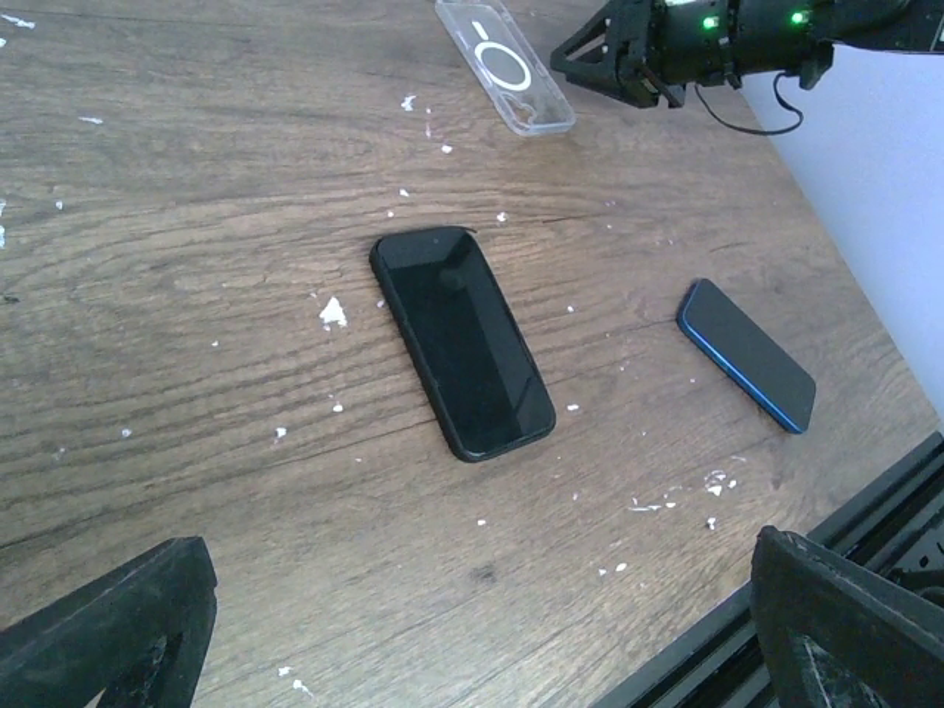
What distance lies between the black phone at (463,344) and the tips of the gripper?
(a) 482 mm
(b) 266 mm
b
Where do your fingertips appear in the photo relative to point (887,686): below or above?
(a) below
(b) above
b
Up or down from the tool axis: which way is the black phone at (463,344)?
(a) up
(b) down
b
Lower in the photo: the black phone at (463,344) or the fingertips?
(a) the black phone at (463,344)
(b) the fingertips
b
